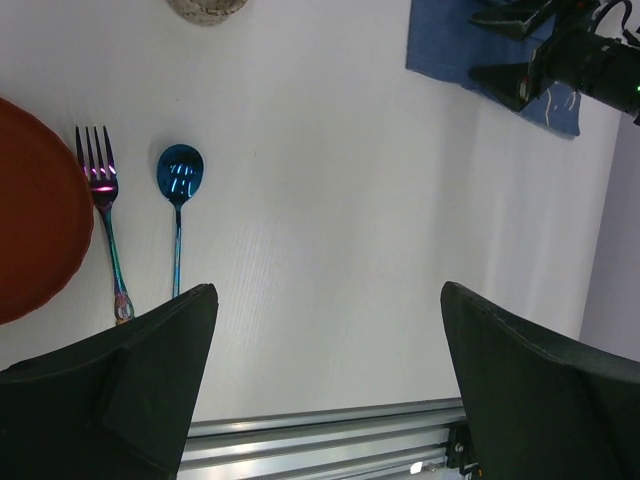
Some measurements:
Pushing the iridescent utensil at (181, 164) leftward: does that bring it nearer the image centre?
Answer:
no
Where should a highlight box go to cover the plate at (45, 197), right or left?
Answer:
left
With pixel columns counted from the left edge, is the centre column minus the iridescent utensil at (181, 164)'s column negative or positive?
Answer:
positive
